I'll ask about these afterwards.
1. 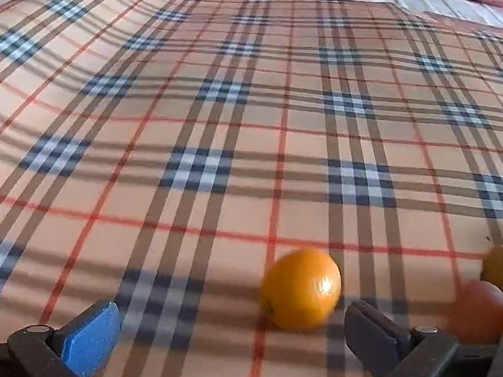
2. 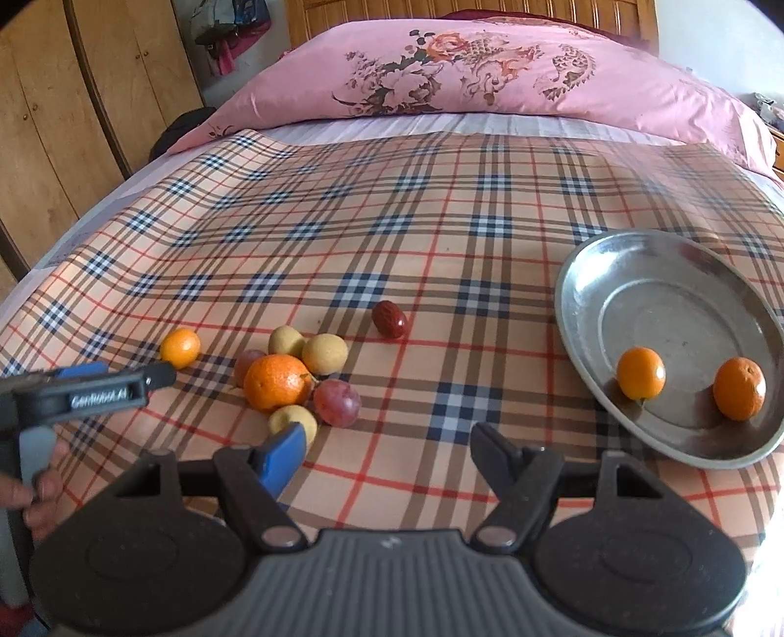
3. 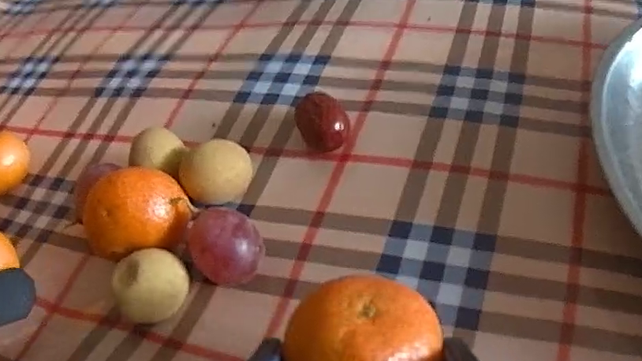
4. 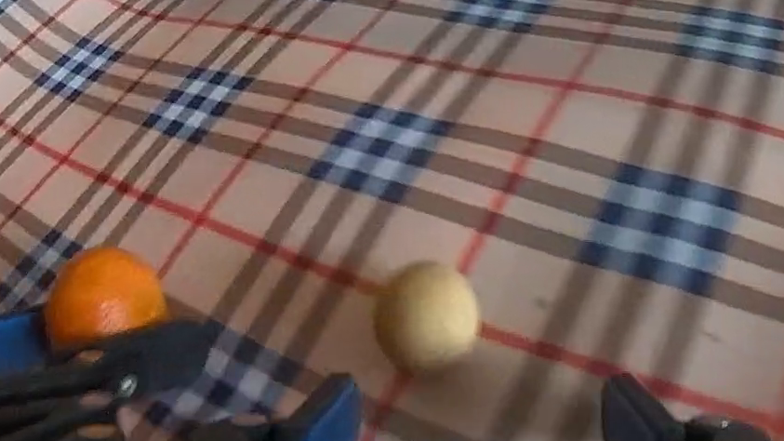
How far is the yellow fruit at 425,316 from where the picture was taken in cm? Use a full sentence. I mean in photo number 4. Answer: The camera sees the yellow fruit at 425,316 at a depth of 17.2 centimeters.
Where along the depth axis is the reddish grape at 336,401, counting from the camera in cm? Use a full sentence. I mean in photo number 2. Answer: The reddish grape at 336,401 appears at a camera distance of 20.6 centimeters.
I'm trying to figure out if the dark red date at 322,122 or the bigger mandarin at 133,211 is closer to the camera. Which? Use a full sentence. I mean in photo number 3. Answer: Comparing the dark red date at 322,122 with the bigger mandarin at 133,211, the nearer to the camera is the bigger mandarin.
